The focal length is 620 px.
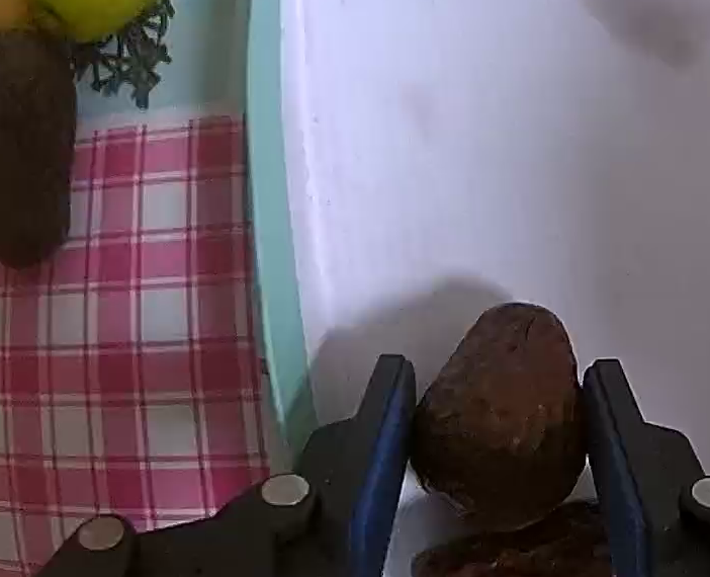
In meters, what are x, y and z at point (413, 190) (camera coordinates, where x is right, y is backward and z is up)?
(0.013, -0.141, 0.022)

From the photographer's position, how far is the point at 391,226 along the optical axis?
0.140 m

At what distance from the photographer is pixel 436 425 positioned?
10.3 cm

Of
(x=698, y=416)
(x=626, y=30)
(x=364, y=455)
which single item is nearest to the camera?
(x=364, y=455)

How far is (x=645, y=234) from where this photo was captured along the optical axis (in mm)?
137

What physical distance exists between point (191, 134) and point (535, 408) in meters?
0.104

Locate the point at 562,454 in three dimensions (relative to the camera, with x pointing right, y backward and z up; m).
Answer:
(0.034, -0.099, -0.029)

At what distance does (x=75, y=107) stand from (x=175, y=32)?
1.45 inches

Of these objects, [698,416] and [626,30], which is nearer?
[698,416]

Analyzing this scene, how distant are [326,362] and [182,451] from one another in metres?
0.039

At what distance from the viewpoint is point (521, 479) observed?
0.098 metres

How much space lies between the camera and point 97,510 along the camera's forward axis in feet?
0.424

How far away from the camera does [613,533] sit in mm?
83

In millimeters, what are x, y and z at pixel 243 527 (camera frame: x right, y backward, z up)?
(-16, -77, -31)

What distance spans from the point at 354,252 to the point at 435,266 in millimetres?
18

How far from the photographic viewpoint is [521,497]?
9.9cm

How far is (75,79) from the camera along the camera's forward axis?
154 millimetres

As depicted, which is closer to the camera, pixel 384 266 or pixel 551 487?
pixel 551 487

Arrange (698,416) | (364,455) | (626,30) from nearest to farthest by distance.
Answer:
(364,455)
(698,416)
(626,30)

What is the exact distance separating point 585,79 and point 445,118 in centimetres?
4.0

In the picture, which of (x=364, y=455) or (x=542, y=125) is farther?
(x=542, y=125)

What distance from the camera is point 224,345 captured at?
0.452 feet
